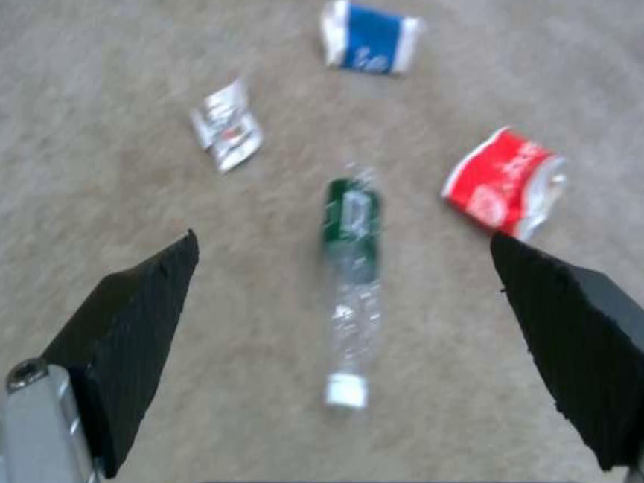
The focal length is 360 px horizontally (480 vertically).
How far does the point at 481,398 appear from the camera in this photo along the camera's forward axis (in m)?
0.304

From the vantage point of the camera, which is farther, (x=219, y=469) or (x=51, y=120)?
(x=51, y=120)

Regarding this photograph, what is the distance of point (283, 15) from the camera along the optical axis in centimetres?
44.1

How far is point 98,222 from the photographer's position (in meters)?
0.302

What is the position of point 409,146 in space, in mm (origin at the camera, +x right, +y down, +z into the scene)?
(96, -78, 398)

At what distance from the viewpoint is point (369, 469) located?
0.876 feet

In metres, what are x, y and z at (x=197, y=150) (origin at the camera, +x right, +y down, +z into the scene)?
(-0.120, -0.066, 0.346)

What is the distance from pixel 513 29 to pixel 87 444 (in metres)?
0.618

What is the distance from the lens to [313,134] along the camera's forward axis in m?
0.380

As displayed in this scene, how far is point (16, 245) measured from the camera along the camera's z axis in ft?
0.926

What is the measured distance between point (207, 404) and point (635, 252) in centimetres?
46.0

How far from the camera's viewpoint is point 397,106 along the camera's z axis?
419 millimetres

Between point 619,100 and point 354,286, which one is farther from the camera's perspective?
point 619,100

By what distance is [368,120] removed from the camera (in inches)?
15.83

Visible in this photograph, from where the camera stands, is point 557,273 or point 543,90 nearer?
point 557,273

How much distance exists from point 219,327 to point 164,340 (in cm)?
19.6

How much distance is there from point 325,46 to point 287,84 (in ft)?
0.233

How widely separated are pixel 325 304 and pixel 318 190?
0.089 m

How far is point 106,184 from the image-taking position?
31.6cm

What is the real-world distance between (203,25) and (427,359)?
1.179 ft

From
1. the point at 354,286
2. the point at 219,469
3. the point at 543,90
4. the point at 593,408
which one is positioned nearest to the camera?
the point at 593,408

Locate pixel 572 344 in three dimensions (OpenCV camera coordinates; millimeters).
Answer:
(63, 19, 90)

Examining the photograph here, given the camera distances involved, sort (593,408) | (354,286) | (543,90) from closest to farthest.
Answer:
(593,408) → (354,286) → (543,90)
